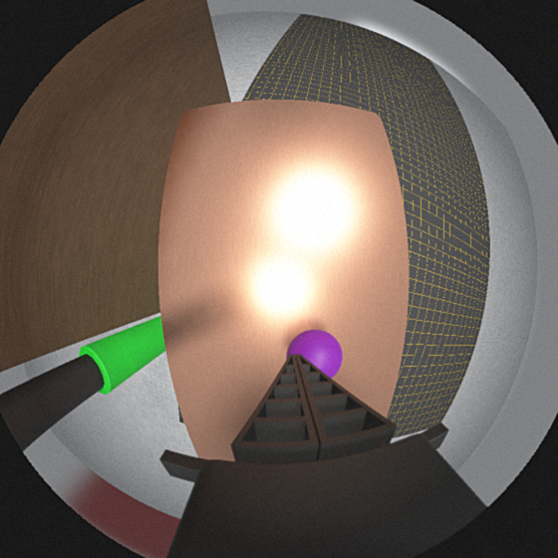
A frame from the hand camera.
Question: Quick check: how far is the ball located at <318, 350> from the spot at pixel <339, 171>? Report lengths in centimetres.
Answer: 20.2 cm

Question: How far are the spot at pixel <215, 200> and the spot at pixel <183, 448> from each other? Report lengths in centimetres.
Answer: 180.3 cm

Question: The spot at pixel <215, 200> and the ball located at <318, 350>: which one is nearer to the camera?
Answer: the ball located at <318, 350>

